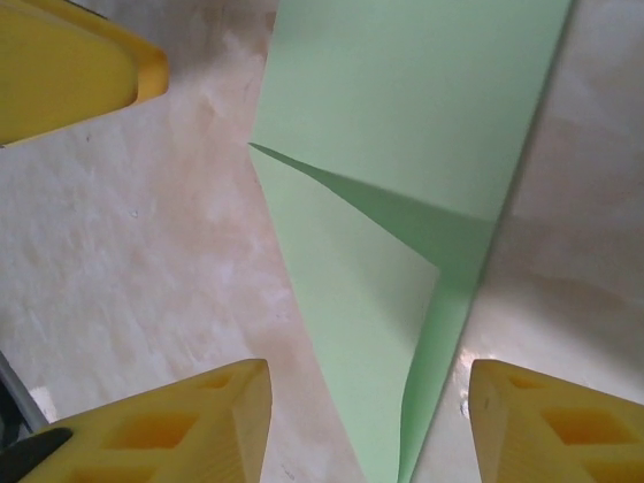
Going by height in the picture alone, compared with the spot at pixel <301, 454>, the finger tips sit higher.
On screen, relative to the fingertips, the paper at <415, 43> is higher.
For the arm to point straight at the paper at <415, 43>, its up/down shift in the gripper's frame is 60 mm up.
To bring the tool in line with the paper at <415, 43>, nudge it right.
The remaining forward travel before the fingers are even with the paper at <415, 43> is 69 mm.
